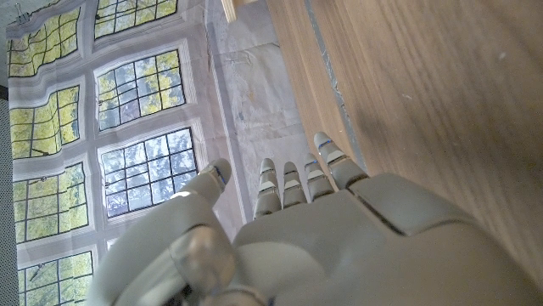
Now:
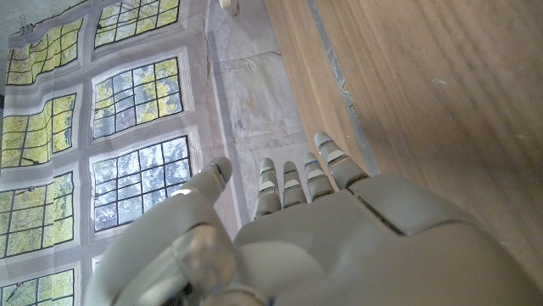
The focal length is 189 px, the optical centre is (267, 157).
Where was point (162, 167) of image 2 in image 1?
[168, 157]
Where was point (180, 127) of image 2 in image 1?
[183, 119]
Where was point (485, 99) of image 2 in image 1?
[435, 114]
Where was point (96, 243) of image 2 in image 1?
[110, 228]
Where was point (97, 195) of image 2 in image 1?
[107, 184]
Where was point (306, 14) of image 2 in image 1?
[304, 15]
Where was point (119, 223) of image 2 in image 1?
[130, 209]
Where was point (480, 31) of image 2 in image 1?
[431, 63]
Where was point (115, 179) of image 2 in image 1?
[123, 169]
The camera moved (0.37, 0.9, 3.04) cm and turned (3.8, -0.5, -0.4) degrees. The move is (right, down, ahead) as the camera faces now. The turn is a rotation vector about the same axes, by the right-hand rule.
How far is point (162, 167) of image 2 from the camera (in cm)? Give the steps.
Match in image 1: (168, 157)
Lens distortion: small
Corrected for the turn = (168, 157) rotated by (-3.8, 0.5, 0.4) degrees = (170, 169)
Shift in x = 170 - 162 = 8 px, too small to triangulate
Depth ~ 47.3 cm
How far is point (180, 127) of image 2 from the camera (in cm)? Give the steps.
Match in image 1: (183, 119)
Lens distortion: small
Corrected for the turn = (183, 119) rotated by (-3.8, 0.5, 0.4) degrees = (186, 131)
Shift in x = 186 - 180 = 6 px, too small to triangulate
Depth ~ 49.2 cm
